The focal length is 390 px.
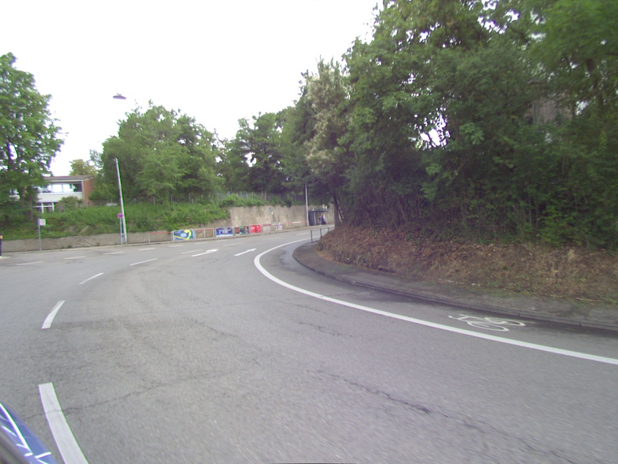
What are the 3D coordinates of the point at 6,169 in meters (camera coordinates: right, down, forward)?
(-29.79, -5.93, 38.57)

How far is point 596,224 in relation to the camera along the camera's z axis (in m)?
9.70

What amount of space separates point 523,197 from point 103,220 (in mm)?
41034

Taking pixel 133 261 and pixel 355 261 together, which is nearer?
pixel 355 261

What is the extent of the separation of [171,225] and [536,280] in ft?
123

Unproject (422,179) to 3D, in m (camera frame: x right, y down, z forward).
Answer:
(3.88, -1.74, 13.06)

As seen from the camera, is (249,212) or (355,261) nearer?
(355,261)

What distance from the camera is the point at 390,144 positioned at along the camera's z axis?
11880mm

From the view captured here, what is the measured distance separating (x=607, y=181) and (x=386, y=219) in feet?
27.5

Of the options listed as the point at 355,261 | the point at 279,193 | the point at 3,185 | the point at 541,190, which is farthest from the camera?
the point at 279,193

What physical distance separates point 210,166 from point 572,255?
41.4 m

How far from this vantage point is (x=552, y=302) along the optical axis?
762 centimetres

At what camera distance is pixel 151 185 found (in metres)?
44.7

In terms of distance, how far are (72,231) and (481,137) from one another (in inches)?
1623

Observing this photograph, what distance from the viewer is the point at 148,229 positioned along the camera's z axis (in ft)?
132

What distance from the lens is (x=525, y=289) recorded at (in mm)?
8686

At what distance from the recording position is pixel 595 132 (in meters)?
9.01

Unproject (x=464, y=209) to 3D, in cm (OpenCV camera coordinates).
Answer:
(528, -74, 1296)

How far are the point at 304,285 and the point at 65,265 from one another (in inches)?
452

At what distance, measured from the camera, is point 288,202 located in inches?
2294

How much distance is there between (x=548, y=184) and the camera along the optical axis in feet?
32.0

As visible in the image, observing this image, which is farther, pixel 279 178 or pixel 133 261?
pixel 279 178

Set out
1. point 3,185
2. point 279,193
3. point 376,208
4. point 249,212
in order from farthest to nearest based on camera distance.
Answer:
point 279,193, point 249,212, point 3,185, point 376,208
